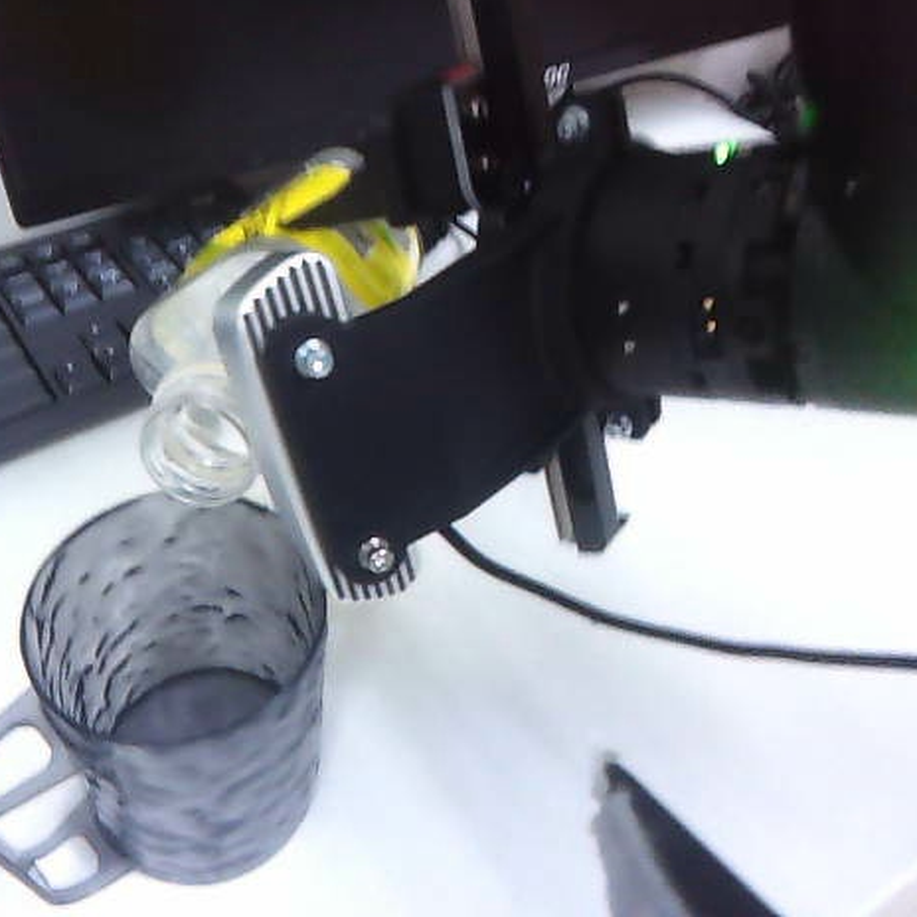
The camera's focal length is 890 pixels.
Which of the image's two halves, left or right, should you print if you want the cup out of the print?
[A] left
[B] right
B
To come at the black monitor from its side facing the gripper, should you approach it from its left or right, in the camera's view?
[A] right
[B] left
A
